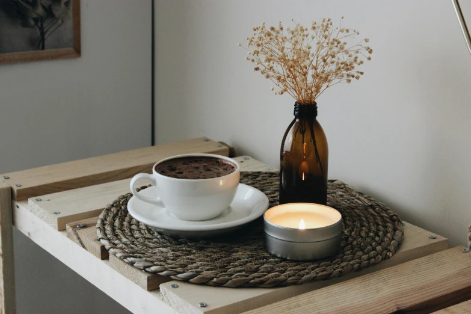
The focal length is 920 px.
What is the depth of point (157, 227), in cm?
98.4
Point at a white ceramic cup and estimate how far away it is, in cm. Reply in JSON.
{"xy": [191, 192], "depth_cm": 98.1}
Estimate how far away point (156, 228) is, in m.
0.990
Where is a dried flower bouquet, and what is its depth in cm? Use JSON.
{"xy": [307, 58], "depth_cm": 101.6}
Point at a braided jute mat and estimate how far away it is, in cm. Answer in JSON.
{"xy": [248, 242], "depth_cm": 100.4}
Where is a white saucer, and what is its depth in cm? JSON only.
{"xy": [202, 229], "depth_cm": 97.8}
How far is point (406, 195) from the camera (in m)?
1.105
